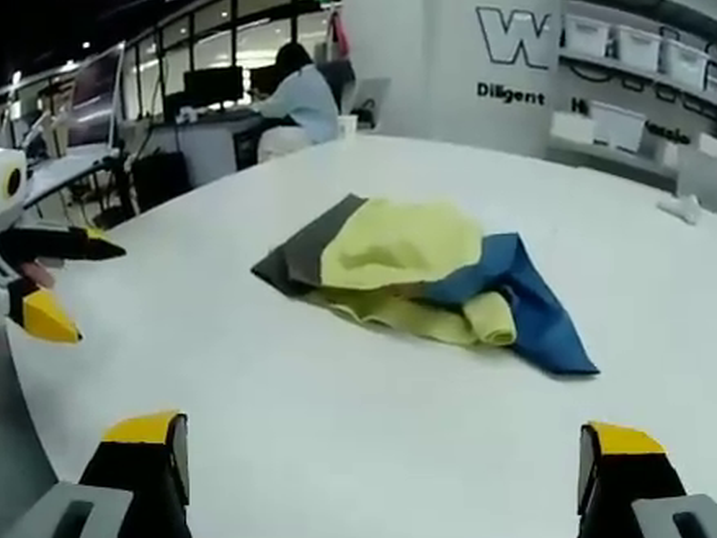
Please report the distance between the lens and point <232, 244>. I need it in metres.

The camera depth at point <232, 244> is 0.46 m.

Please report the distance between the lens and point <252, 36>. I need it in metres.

The camera depth at point <252, 36> is 3.48 m.

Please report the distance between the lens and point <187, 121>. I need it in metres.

The camera depth at point <187, 121> is 2.29 m.

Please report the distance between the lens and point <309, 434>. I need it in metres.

The camera depth at point <309, 434> is 0.22 m.

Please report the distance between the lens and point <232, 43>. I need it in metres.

The camera depth at point <232, 43> is 3.63 m.

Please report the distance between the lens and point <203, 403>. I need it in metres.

The camera depth at point <203, 403> is 0.24 m.

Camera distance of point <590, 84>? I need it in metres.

The camera is separated from point <590, 84> by 1.83 m.

